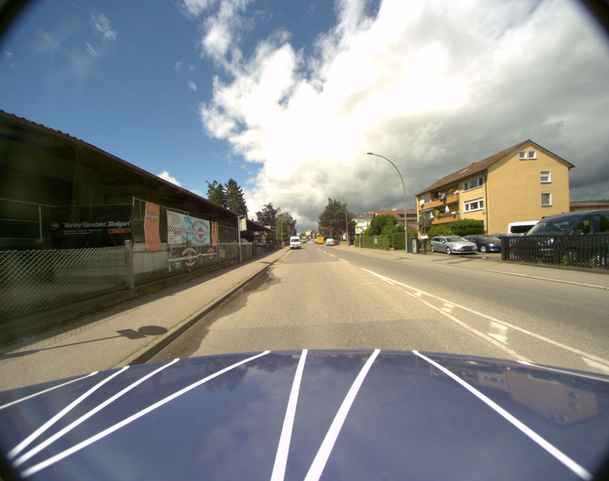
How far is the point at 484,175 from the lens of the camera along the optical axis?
2572cm

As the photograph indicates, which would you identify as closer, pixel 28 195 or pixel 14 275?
pixel 14 275

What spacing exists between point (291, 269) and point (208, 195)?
6406cm

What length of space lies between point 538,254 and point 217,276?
48.6 ft

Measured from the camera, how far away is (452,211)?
33008mm

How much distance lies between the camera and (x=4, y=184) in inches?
284

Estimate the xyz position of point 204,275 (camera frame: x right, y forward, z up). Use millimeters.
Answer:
(-4506, 9500, -1439)

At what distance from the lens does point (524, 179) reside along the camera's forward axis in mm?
25141

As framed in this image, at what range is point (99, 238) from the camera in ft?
22.3

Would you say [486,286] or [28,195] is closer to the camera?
[486,286]

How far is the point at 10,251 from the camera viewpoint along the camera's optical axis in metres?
5.90

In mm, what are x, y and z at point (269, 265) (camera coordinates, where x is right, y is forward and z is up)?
(-2480, 14578, -1569)

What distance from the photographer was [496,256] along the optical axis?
15.0 m

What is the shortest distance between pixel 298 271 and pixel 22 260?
34.3ft

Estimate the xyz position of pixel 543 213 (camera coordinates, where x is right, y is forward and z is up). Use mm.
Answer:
(28137, 25278, 3496)

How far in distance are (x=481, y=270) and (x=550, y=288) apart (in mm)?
3604

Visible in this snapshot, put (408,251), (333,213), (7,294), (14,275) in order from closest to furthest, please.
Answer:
(7,294) → (14,275) → (408,251) → (333,213)

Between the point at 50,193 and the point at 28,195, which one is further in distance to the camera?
the point at 50,193

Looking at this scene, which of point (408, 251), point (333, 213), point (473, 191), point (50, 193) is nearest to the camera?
point (50, 193)

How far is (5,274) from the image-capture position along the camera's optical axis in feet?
22.8

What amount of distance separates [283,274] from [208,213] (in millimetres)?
13204

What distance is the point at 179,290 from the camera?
23.5 feet

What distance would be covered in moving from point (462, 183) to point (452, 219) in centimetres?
503
